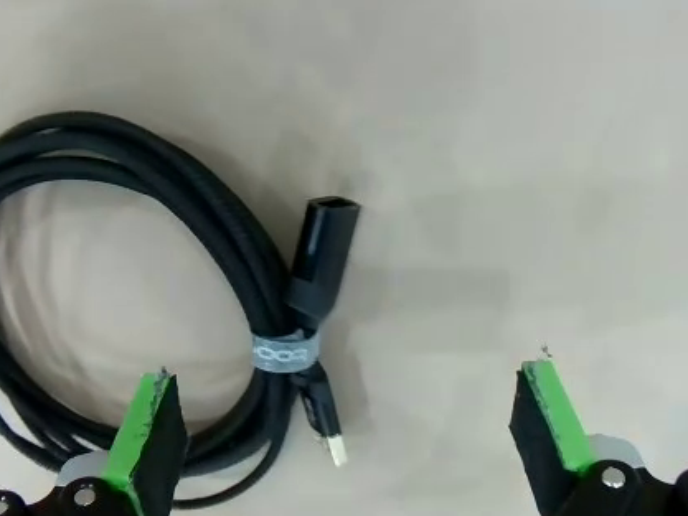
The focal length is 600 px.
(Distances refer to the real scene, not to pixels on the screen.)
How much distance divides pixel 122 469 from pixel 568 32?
0.477ft

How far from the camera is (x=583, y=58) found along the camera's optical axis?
0.143 meters

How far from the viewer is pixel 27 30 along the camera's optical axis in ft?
0.494

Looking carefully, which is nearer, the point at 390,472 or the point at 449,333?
the point at 449,333

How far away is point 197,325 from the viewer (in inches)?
7.24

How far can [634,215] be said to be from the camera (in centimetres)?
15.8

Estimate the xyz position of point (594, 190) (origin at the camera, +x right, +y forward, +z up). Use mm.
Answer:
(70, 157, 18)

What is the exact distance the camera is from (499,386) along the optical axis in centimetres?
18.4

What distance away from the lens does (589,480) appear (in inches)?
3.73

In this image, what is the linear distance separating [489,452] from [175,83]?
15.5cm

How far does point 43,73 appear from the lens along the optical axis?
6.12 inches

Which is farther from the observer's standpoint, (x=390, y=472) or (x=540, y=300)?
(x=390, y=472)

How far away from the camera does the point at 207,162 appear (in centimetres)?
16.3

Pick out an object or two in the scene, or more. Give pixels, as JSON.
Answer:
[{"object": "coiled black cable", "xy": [88, 271]}, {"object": "grey tie", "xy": [278, 355]}]

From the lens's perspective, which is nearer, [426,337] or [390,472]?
[426,337]

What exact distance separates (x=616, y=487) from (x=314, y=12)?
128 mm

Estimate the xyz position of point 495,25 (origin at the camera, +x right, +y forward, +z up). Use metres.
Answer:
(0.039, 0.142, 0.059)

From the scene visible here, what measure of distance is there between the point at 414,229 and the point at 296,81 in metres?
0.052
